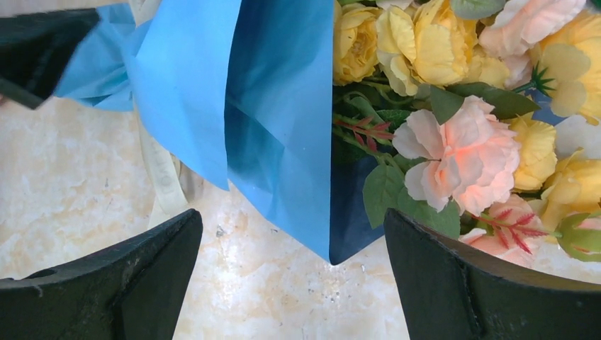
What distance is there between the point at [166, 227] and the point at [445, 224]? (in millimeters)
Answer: Approximately 150 mm.
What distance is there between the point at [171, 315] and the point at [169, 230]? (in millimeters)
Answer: Approximately 32 mm.
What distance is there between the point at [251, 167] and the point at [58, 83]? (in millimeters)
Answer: Approximately 157 mm.
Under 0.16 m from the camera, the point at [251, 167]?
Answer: no
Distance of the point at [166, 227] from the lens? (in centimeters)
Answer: Depth: 11.3 cm.
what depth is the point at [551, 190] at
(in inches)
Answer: It's roughly 7.5 in from the lens.
